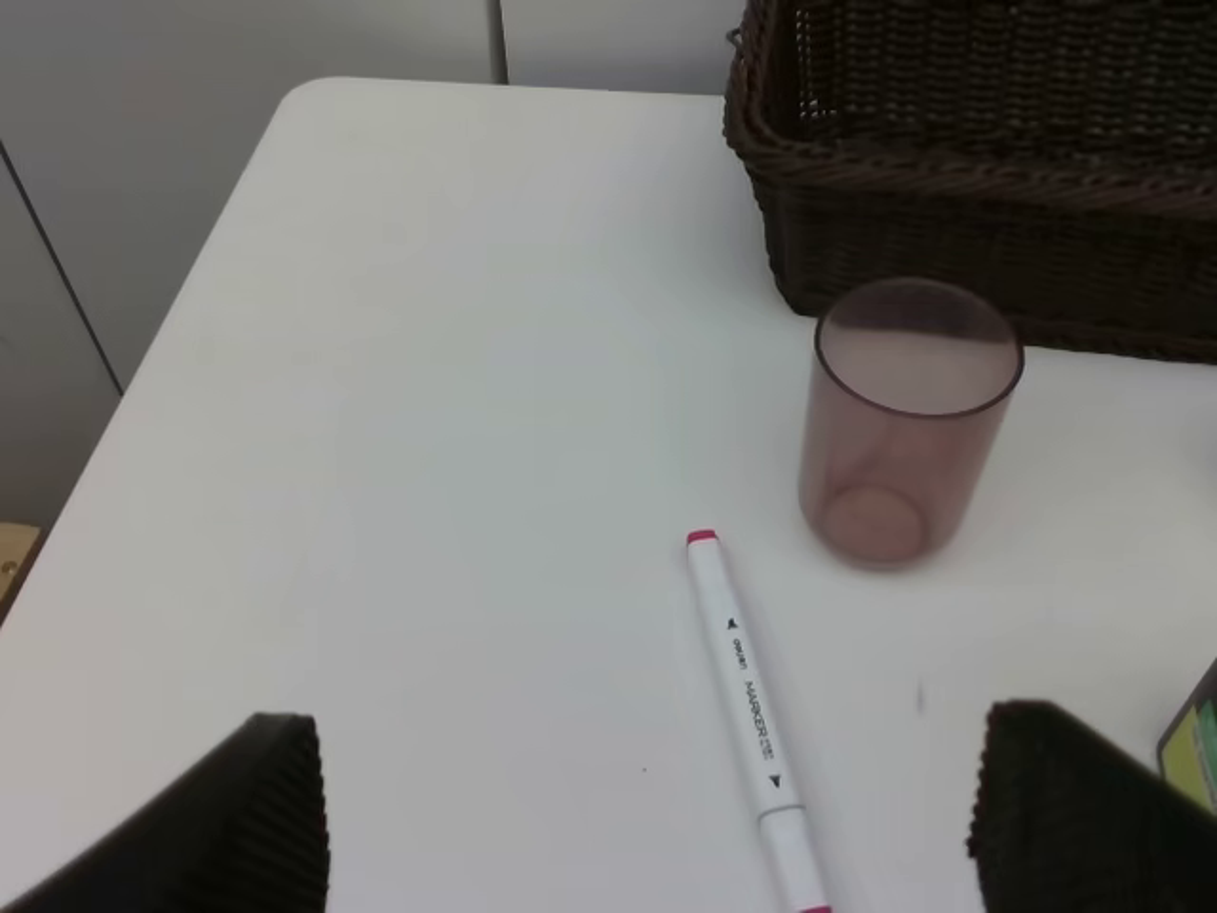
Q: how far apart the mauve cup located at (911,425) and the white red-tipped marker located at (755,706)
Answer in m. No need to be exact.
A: 0.10 m
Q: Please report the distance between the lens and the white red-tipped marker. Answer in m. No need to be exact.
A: 0.36 m
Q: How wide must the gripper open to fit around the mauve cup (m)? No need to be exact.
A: 0.06 m
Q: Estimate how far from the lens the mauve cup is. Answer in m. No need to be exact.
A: 0.34 m
